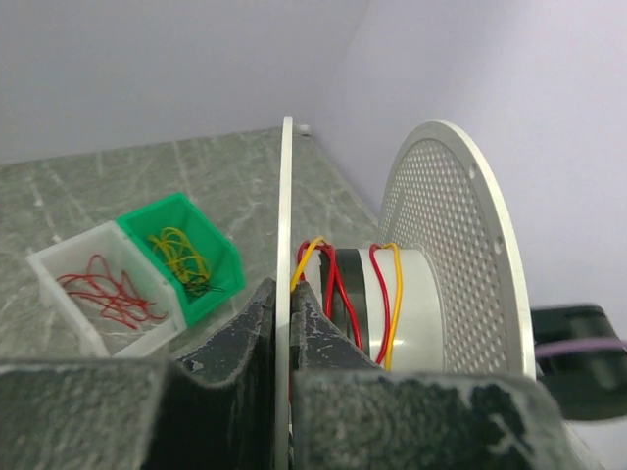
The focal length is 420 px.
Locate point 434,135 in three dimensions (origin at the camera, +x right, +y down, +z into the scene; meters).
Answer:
(0.050, -0.041, 0.175)

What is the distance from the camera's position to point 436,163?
175mm

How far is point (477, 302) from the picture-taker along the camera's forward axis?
0.451ft

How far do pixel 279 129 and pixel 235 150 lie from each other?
160mm

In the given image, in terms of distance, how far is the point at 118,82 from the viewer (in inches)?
26.97

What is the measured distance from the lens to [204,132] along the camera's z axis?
2.944 ft

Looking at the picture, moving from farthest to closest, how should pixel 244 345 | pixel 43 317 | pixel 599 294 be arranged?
pixel 599 294 → pixel 43 317 → pixel 244 345

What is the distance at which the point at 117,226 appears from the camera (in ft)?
1.940

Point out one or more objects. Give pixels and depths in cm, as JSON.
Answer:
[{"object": "white bin", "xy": [49, 269], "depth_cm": 53.6}, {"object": "green bin", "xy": [221, 258], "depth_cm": 67.3}]

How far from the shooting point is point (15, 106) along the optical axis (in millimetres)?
611

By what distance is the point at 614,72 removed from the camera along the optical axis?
63.2cm

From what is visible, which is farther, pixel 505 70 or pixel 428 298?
pixel 505 70

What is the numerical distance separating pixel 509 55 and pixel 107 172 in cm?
72.8

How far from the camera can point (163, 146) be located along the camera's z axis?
83.3 cm

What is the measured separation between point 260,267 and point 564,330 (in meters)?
0.494

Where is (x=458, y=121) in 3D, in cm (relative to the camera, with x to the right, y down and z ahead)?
(28.2, -21.9, 82.3)

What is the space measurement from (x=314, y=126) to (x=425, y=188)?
0.952 metres
